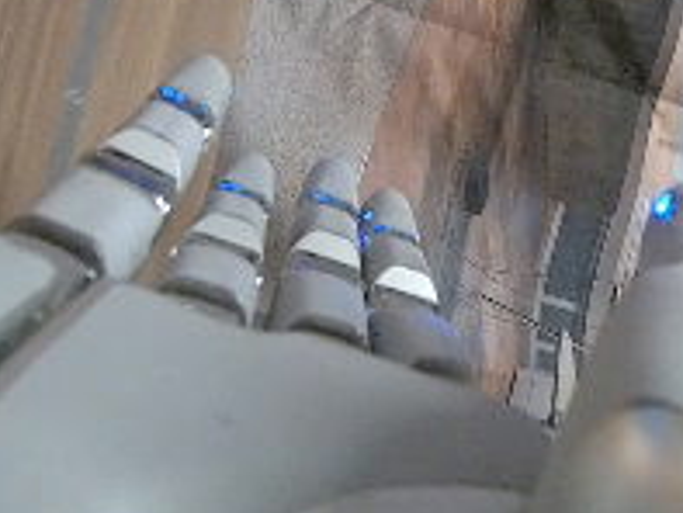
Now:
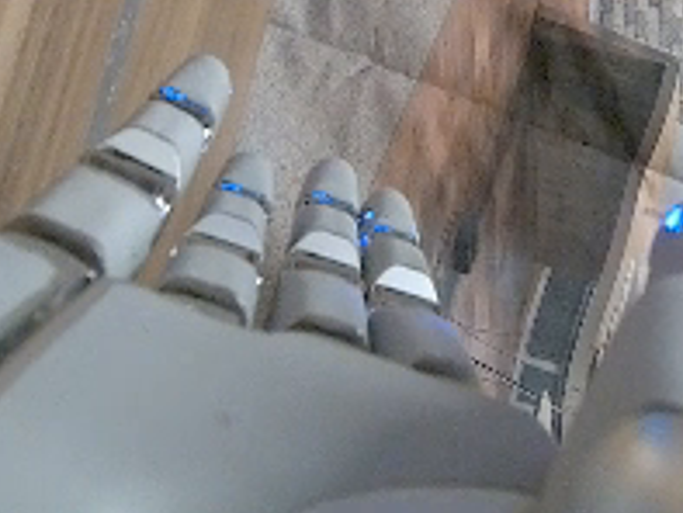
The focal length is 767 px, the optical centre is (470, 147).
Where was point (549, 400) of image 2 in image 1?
[570, 340]
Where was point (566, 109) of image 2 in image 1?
[574, 41]
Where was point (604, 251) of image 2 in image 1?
[619, 185]
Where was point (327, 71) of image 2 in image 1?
[327, 11]
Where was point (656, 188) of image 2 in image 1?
[669, 119]
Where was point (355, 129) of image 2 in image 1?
[358, 71]
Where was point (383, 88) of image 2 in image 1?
[385, 27]
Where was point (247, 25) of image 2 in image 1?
out of view
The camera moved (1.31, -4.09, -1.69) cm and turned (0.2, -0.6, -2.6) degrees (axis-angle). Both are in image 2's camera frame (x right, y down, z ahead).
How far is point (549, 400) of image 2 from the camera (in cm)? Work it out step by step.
Match in image 1: (570, 340)
Lens distortion: small, but non-square pixels can throw off triangulation
Depth ≈ 58.7 cm
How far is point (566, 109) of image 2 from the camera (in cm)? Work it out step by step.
Match in image 1: (574, 41)
Lens distortion: small, but non-square pixels can throw off triangulation
Depth ≈ 59.8 cm
